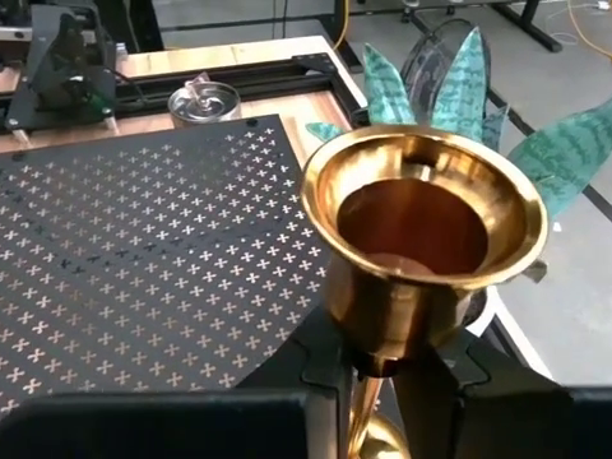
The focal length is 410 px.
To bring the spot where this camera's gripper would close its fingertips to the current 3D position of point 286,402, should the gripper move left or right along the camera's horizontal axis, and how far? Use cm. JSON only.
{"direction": "left", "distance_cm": 2.0}

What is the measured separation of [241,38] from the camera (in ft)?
8.610

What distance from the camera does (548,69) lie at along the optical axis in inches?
93.65

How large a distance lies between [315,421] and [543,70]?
9.509 feet

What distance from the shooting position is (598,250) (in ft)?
4.880

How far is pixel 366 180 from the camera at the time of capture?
0.080 m

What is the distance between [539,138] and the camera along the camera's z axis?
0.234 meters

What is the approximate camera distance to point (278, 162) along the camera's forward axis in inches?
12.22

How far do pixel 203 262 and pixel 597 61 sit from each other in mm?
3095

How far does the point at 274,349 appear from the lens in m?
0.214

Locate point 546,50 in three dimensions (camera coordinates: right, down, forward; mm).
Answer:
(1547, -1154, 2537)

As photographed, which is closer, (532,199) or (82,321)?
(532,199)

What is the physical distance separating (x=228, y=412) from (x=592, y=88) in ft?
9.421

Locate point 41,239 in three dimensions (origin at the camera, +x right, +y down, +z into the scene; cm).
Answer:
(-16.1, 0.6, 26.3)

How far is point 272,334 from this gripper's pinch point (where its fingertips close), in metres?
0.123

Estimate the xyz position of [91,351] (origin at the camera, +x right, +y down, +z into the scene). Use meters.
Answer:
(-0.108, 0.061, 0.214)

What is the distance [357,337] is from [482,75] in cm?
20.9

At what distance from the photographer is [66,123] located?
545 millimetres

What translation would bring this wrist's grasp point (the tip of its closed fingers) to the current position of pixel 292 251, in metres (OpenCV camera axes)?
(-0.026, -0.005, 0.148)

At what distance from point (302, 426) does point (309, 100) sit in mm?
610

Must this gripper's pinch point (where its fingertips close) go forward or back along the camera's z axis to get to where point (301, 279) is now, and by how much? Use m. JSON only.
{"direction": "forward", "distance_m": 0.134}

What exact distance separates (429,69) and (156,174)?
4.701 feet

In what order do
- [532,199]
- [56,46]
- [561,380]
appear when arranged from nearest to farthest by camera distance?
1. [532,199]
2. [56,46]
3. [561,380]

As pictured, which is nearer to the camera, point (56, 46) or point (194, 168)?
point (194, 168)

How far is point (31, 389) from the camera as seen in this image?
20.2cm

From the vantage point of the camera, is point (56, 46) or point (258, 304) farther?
point (56, 46)

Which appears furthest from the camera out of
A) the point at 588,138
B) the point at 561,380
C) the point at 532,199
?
the point at 561,380
